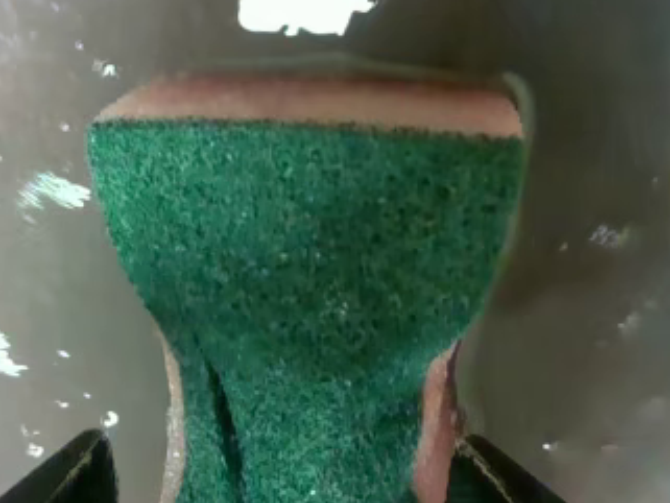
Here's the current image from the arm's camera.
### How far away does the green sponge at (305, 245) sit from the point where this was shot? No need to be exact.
9 cm

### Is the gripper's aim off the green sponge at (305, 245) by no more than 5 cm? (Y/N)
Y

